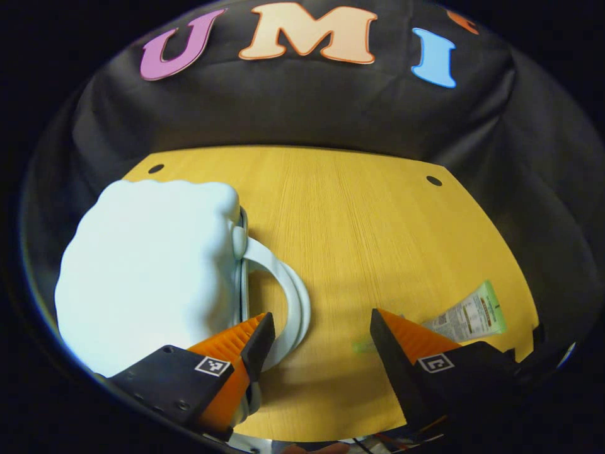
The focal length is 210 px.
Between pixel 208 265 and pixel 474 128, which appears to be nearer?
pixel 208 265

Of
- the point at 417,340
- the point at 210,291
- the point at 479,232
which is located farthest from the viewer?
the point at 479,232

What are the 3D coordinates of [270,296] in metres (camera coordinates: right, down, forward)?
(-0.040, 0.095, 0.231)

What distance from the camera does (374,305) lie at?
8.95 inches

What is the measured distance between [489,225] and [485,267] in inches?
7.18

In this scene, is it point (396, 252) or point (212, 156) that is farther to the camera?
point (212, 156)

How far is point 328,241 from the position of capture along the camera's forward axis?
30.0 cm

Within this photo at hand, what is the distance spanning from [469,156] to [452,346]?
0.783 metres

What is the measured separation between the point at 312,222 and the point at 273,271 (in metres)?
0.149

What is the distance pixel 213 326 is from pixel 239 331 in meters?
0.035

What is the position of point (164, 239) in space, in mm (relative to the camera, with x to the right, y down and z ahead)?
(-123, 11, 149)

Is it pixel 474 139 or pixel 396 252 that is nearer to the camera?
pixel 396 252

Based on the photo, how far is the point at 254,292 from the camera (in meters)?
0.232

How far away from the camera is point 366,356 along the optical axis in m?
0.177

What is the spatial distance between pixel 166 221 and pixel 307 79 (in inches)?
18.39

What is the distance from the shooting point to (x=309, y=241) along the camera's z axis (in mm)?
299

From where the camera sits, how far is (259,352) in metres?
0.101

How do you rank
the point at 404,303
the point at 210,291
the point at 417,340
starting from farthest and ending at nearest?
the point at 404,303 > the point at 210,291 > the point at 417,340

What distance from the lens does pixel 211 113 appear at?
17.22 inches

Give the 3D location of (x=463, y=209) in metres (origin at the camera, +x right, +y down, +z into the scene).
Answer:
(0.402, -0.053, 0.387)

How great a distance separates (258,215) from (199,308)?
0.225 m

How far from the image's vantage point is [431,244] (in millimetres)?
304

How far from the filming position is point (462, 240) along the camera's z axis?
0.313 m
